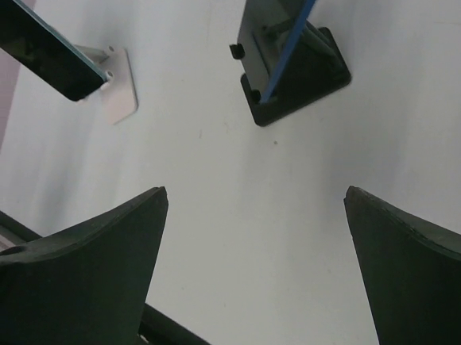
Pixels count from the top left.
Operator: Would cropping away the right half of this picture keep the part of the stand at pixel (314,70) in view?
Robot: No.
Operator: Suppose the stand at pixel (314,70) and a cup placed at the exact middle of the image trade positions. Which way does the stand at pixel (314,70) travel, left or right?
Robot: Left.
